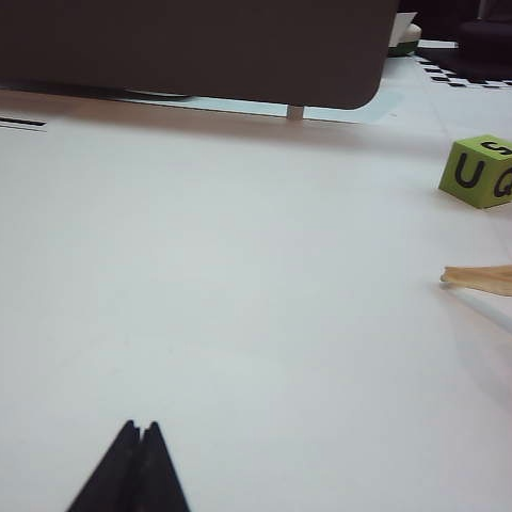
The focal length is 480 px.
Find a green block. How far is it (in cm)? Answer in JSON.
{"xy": [485, 164], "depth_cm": 45.7}
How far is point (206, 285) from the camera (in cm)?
36.2
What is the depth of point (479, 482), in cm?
23.6
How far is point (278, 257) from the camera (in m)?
0.396
